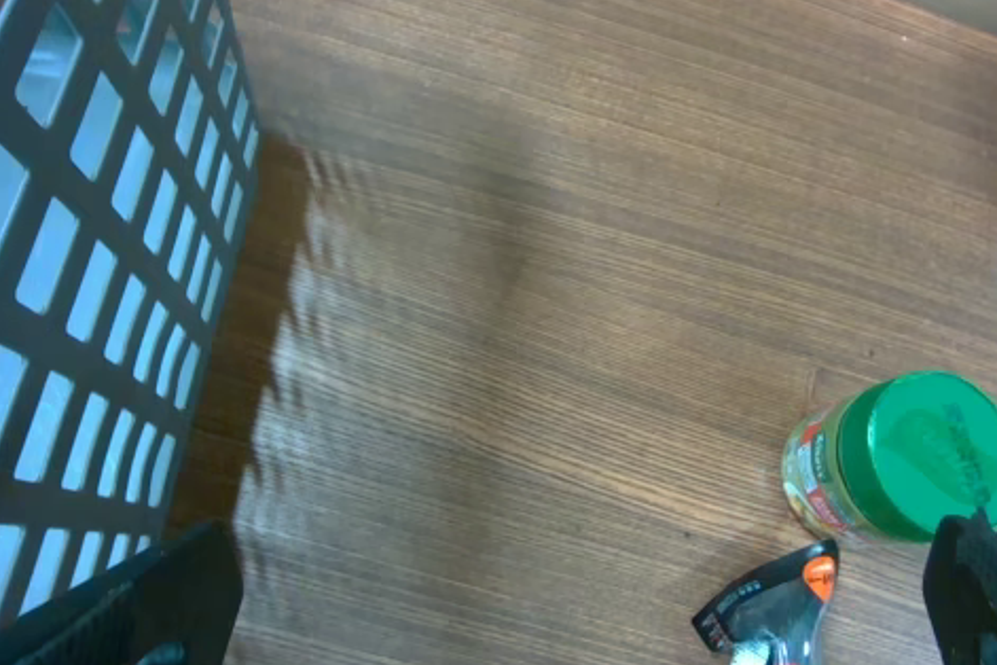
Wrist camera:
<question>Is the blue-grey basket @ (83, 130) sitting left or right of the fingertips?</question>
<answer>left</answer>
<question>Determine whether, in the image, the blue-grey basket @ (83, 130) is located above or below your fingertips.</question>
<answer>above</answer>
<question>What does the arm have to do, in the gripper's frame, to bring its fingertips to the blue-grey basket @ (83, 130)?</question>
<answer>left: 0.125 meters, up: 0.039 meters, forward: 0.101 meters</answer>
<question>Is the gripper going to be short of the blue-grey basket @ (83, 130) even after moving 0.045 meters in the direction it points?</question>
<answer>yes</answer>
